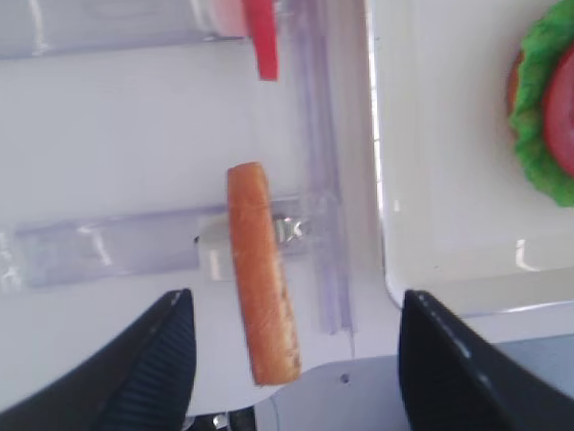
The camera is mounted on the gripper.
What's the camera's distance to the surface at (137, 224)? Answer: 10.4 inches
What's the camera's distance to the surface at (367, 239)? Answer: 10.9 inches
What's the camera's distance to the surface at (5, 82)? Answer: 9.3 inches
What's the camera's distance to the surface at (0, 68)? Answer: 9.2 inches
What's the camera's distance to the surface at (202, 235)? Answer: 9.5 inches
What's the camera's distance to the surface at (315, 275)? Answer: 11.1 inches
